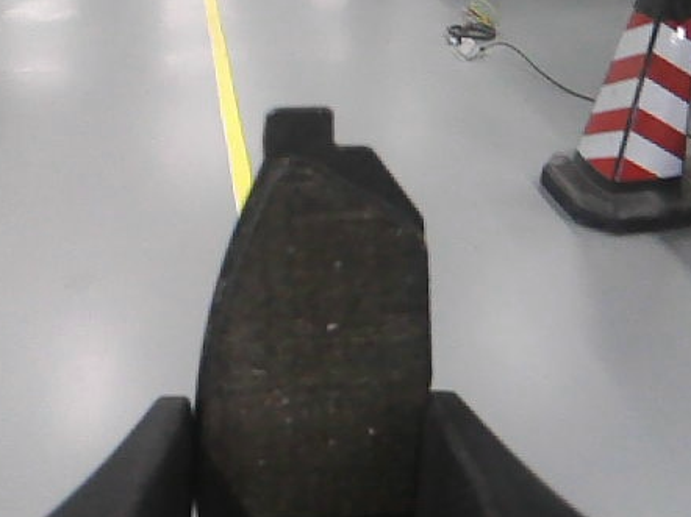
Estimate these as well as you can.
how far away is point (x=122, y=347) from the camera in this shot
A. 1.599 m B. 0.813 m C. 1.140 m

A

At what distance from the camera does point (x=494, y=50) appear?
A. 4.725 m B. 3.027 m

B

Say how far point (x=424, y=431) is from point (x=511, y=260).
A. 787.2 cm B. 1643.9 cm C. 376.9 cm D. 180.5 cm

D

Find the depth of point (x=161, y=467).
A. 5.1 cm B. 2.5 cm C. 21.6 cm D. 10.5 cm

D

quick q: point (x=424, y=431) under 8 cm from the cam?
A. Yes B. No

B

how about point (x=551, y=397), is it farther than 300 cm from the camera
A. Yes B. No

B

